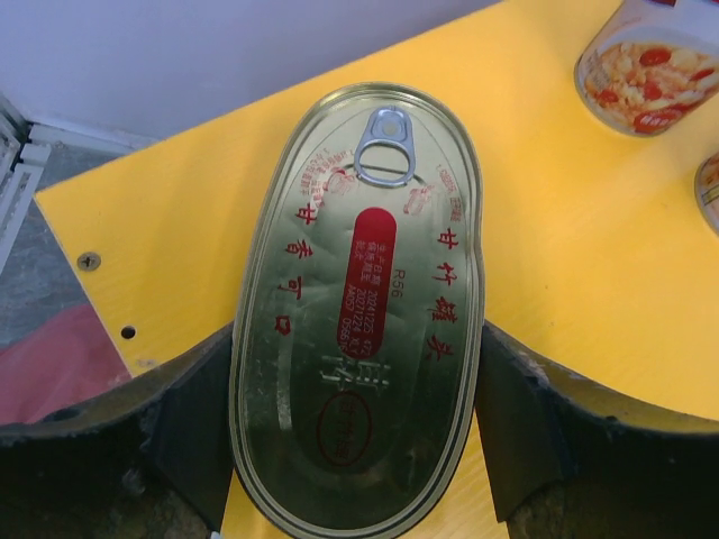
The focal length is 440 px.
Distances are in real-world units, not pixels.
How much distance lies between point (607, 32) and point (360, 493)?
239 millimetres

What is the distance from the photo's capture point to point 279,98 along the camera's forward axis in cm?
20.3

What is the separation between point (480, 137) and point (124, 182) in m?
0.163

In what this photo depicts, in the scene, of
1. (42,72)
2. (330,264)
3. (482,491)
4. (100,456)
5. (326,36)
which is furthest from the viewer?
(42,72)

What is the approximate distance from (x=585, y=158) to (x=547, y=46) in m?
0.074

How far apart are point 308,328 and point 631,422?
87mm

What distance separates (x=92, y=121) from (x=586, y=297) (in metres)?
0.595

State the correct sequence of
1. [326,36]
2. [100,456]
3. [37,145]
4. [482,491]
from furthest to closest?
1. [37,145]
2. [326,36]
3. [482,491]
4. [100,456]

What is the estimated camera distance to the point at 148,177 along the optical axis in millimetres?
179

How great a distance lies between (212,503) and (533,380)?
8.1cm

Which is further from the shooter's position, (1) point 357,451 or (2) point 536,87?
(2) point 536,87

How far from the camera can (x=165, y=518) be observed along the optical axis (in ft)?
0.268

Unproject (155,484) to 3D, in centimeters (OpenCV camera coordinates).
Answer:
(-3.8, 3.9, 7.8)

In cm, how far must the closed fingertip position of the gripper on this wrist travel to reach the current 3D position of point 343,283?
2.0

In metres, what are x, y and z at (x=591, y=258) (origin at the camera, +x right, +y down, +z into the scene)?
(0.105, -0.005, 0.204)

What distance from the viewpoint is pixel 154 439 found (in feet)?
0.255

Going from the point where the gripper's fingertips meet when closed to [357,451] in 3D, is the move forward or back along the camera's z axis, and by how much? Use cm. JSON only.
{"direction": "back", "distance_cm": 2.9}

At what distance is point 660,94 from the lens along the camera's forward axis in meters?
0.207

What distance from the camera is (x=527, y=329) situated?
0.186m

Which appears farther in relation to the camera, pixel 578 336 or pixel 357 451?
pixel 578 336

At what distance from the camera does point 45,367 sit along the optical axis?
0.382 m

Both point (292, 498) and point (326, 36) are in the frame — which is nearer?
point (292, 498)

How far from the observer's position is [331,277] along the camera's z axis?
0.137 meters

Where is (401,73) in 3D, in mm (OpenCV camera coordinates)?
(18, -99, 222)

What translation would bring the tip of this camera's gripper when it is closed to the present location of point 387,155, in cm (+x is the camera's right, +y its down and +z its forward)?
(1.0, -5.9, 0.5)

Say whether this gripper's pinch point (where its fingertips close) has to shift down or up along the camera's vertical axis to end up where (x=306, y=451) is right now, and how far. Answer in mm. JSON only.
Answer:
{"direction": "down", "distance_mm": 30}

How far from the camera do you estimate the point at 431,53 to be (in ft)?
0.756
